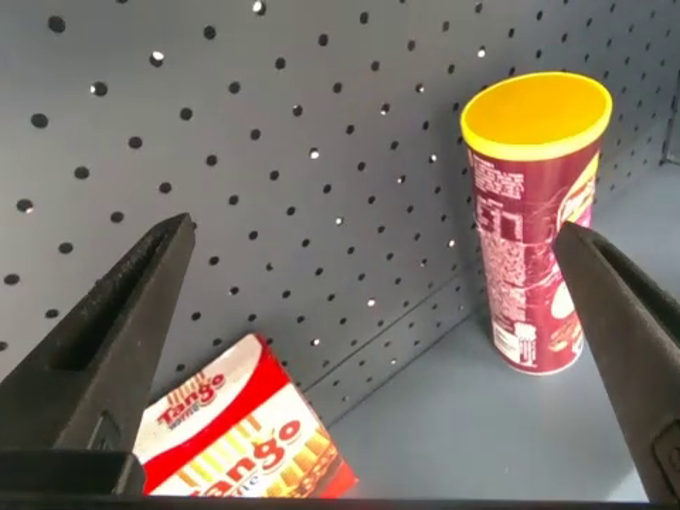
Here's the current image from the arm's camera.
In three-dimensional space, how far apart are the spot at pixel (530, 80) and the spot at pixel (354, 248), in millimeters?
~155 millimeters

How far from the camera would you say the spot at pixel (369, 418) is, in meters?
~0.360 meters

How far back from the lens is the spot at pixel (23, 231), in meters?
~0.193 meters

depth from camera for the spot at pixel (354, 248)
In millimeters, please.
~304 millimeters

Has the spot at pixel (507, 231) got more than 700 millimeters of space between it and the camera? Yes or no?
no

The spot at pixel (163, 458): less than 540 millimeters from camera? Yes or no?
yes

